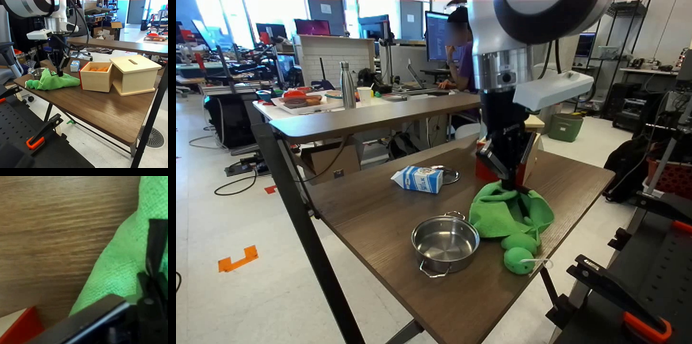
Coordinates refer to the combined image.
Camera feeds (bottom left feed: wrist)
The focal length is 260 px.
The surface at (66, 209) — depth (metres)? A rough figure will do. It's roughly 0.23 metres from the lens.
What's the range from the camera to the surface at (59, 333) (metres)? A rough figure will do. Maybe 0.10 metres.
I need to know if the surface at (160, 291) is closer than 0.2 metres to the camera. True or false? true
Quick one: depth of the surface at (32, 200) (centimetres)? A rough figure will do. 24 centimetres, roughly.
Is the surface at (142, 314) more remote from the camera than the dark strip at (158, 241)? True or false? false
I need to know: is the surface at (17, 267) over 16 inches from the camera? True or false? false
